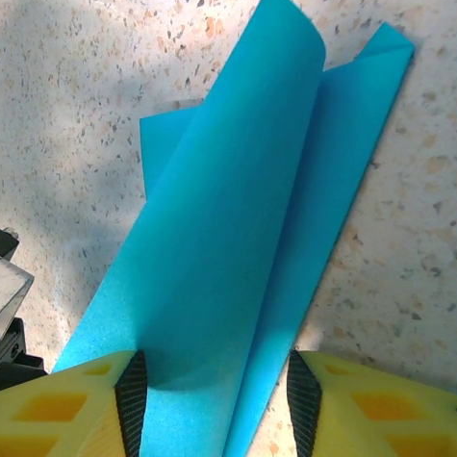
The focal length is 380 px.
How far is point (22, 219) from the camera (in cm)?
25.3
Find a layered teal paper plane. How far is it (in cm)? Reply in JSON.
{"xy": [253, 172], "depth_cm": 8.2}
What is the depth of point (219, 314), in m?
0.09
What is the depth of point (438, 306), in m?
0.07
